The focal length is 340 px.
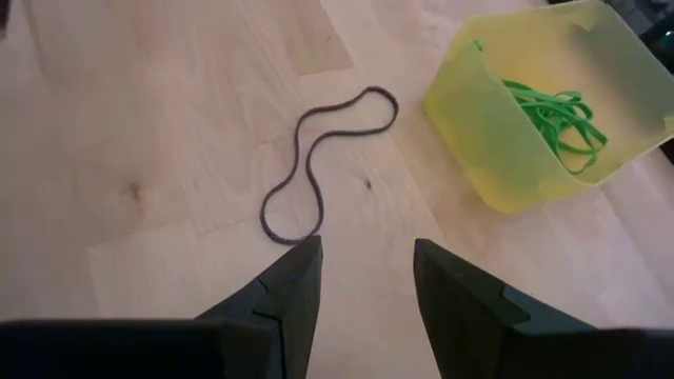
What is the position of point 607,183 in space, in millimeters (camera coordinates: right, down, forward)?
(234, -7, 296)

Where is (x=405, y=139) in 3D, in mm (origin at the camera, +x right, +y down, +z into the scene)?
(47, -38, 244)

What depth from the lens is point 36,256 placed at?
15.0cm

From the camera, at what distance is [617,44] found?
28.6 centimetres

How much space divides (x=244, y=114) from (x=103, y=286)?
0.119 meters

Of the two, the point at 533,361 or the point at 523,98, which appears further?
the point at 523,98

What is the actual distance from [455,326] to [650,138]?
1.018ft

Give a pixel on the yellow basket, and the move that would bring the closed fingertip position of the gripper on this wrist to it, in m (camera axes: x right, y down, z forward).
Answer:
(475,125), offset (0.079, -0.062, 0.115)

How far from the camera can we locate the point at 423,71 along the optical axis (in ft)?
0.923

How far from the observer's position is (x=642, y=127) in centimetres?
28.4

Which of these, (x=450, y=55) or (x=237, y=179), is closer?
(x=237, y=179)

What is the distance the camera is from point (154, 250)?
166 millimetres

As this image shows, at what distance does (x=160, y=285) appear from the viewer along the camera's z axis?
160 millimetres

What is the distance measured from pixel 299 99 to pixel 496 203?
6.03 inches

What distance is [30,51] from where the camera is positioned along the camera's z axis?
0.615 ft

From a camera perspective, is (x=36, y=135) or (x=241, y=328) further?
(x=36, y=135)

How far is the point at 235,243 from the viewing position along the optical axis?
0.585 ft

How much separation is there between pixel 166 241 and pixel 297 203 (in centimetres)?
7.0
